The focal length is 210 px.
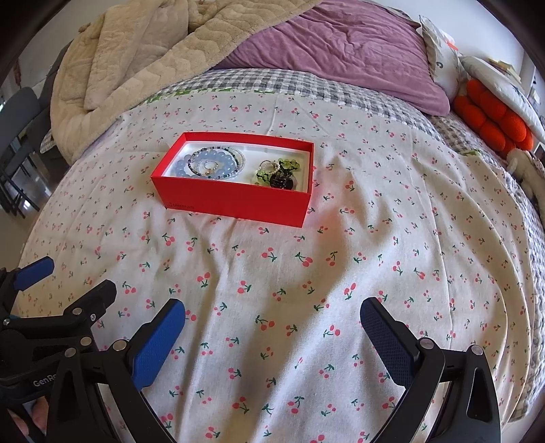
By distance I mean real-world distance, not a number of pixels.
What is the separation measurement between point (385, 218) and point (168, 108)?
0.477 metres

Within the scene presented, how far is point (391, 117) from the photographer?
356 mm

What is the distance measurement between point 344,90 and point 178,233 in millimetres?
489

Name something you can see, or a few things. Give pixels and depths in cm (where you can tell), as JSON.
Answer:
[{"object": "cherry-print bedsheet", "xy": [306, 273], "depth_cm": 20.5}, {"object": "red open box", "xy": [235, 200], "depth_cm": 21.3}, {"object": "beige fleece blanket", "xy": [137, 58]}, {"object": "purple quilt", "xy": [340, 48]}, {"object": "orange plush", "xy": [493, 119]}]

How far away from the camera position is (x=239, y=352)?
6.57 inches

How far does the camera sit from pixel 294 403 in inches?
5.47

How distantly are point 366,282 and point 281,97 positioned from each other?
1.198ft

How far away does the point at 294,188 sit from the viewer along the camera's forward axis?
221mm

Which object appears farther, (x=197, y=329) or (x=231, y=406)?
(x=197, y=329)

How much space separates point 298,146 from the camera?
0.243 metres

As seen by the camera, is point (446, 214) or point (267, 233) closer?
point (267, 233)

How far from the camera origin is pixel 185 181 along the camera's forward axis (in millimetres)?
200

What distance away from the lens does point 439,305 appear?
18.1 cm

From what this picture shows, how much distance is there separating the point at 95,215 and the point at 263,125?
1.074 ft

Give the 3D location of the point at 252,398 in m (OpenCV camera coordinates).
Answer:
(-0.018, 0.136, 0.141)

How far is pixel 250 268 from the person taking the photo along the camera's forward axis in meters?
0.210

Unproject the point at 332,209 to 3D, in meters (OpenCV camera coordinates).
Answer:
(0.074, -0.037, 0.254)

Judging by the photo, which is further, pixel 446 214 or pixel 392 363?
pixel 446 214
